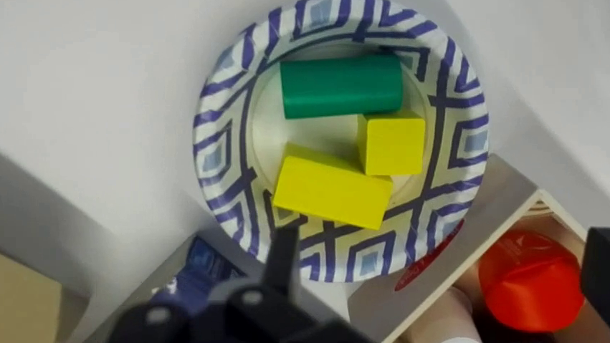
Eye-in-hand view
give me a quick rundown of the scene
A round plate or bowl with a blue and white geometric pattern sits on a white surface, holding a green cylinder and two yellow blocks. To the lower right is an open box with a red object and a pale item inside. Dark gripper parts show along the bottom edge, and there's a tan object in the lower left corner.
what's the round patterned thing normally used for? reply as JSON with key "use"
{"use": "holding or serving food"}
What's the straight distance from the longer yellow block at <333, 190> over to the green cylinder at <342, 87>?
2.2 inches or so.
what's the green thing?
It's a green cylinder that looks like a toy block.
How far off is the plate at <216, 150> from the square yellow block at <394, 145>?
I get 3.6 inches.
